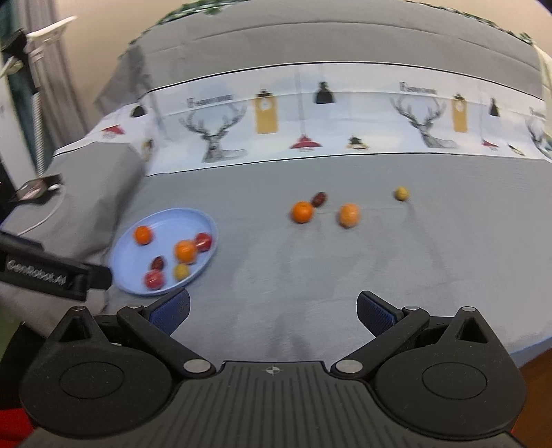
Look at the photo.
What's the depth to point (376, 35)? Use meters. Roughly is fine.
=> I'd say 0.52 meters.
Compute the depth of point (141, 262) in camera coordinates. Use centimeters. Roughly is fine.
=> Approximately 40 centimeters.
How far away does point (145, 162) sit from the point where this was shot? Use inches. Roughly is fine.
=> Around 24 inches.
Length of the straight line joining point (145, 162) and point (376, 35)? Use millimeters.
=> Around 725 millimeters, point to point.
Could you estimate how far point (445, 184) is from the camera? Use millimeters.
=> It's roughly 468 millimeters from the lens.
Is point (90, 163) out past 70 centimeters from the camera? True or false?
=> false
